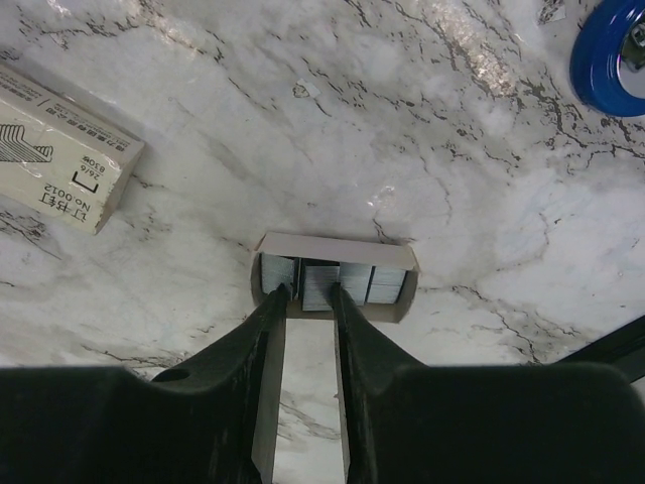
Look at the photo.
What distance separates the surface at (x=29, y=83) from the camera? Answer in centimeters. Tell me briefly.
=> It's about 10.9 cm away.
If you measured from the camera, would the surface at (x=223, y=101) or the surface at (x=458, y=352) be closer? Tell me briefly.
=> Closer: the surface at (x=223, y=101)
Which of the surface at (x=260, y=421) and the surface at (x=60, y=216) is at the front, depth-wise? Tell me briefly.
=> That's the surface at (x=260, y=421).
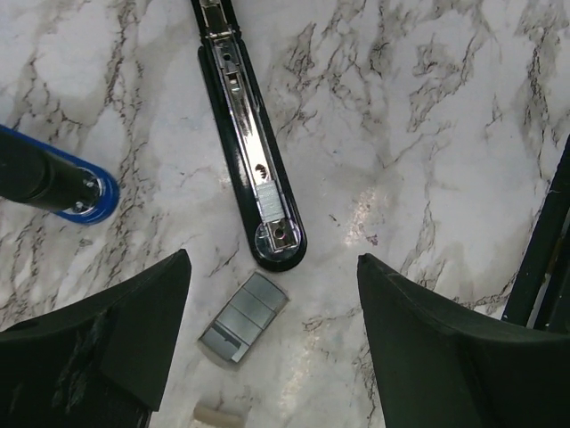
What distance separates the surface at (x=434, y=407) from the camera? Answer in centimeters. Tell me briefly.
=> It's about 7.4 cm away.
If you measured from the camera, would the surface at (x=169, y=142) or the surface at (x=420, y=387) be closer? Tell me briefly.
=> Closer: the surface at (x=420, y=387)
